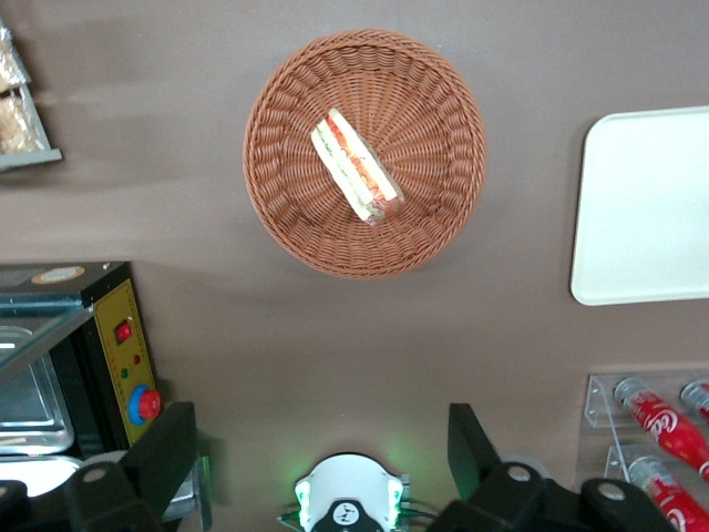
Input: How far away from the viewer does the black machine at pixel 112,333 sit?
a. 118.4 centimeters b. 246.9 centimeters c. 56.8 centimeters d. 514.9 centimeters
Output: c. 56.8 centimeters
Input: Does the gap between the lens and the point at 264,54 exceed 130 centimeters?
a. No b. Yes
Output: a. No
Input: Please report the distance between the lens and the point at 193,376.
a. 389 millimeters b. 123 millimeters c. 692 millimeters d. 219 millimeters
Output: c. 692 millimeters
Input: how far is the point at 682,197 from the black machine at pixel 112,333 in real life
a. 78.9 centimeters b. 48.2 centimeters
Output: a. 78.9 centimeters
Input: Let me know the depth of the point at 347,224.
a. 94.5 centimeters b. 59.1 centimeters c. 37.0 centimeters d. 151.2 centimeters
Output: b. 59.1 centimeters
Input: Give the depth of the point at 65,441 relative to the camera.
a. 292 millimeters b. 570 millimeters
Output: b. 570 millimeters
